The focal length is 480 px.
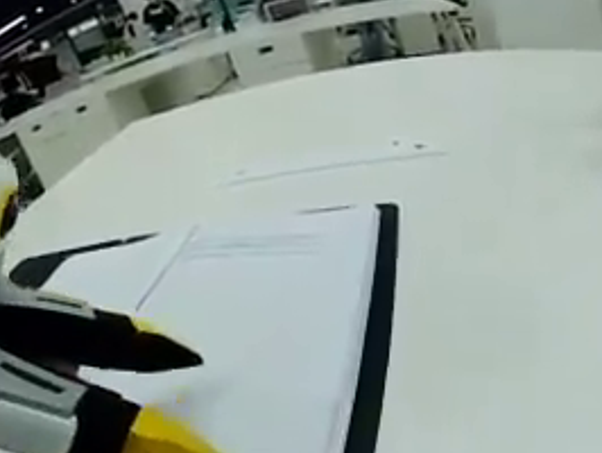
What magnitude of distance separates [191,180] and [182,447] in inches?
20.76

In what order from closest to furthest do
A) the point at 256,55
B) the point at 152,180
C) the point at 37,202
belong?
the point at 152,180, the point at 37,202, the point at 256,55

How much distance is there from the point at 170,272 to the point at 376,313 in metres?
0.197

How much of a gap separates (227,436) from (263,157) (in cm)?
46.5

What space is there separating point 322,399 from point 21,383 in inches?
6.30

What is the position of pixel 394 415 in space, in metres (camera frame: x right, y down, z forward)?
(0.055, 0.096, 0.241)

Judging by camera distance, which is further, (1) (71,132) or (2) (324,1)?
(2) (324,1)

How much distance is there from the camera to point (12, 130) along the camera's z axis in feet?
9.021

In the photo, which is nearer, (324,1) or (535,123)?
(535,123)

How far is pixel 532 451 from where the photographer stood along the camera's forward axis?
0.660ft

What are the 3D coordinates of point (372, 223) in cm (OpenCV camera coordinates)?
(6.2, -0.5, 41.4)

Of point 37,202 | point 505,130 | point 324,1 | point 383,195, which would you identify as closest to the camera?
point 383,195

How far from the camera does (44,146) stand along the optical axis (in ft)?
8.712

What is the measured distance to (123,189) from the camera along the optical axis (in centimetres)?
72.0

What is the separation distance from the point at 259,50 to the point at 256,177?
1.971 meters

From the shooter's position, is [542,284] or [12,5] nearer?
[542,284]

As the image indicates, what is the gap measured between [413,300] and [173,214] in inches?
13.19

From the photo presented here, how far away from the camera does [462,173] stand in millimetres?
481

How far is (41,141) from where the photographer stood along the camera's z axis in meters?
2.650

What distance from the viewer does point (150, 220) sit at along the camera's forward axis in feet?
1.838

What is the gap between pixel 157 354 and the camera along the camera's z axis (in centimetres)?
25.1

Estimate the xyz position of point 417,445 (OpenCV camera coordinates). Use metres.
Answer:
(0.065, 0.104, 0.221)

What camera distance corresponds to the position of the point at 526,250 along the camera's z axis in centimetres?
34.5
